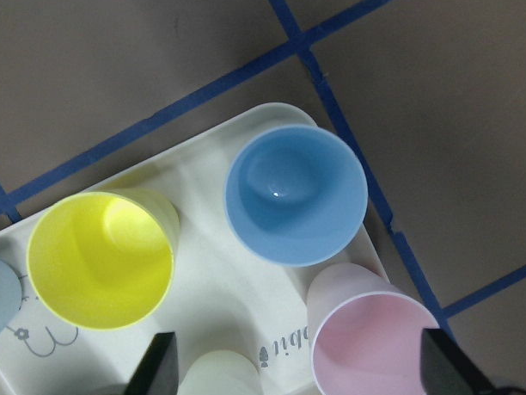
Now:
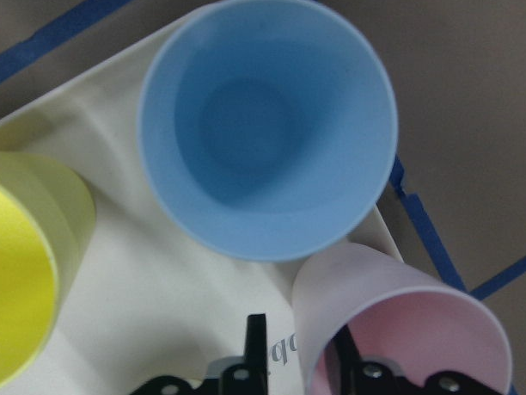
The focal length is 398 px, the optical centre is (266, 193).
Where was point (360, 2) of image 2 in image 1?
[365, 99]
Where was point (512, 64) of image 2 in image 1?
[476, 144]
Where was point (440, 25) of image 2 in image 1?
[421, 115]
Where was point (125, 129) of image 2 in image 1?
[203, 176]
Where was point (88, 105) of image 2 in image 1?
[182, 160]
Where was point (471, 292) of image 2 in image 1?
[443, 308]
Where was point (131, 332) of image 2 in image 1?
[194, 312]
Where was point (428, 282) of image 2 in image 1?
[391, 290]
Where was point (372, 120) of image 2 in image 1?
[355, 188]
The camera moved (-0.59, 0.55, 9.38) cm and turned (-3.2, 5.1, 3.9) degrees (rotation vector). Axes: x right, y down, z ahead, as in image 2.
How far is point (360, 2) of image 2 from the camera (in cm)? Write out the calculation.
In image 1: (365, 99)
Lens distortion: small
Without the rotation = (365, 99) rotated by (3.2, -5.1, -3.9) degrees = (322, 72)
Parallax in y = 72 - 2 = 70 px
Pixels from centre = 72 - 193 = -121 px
Depth = (focal length * move down - pixels from centre * move ahead) / parallax = (398 * 0.55 - (-121) * 9.38) / 70 = (218.9 - (-1134.98)) / 70 = 1353.88 / 70 = 19.3 cm
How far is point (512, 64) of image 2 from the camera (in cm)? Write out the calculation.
In image 1: (476, 144)
Lens distortion: small
Without the rotation = (476, 144) rotated by (3.2, -5.1, -3.9) degrees = (430, 111)
Parallax in x = 430 - 512 = -82 px
Pixels from centre = 430 - 266 = 164 px
Depth = (focal length * move right - pixels from centre * move ahead) / parallax = (398 * (-0.59) - 164 * 9.38) / (-82) = (-234.82 - 1538.32) / (-82) = -1773.14 / (-82) = 21.6 cm
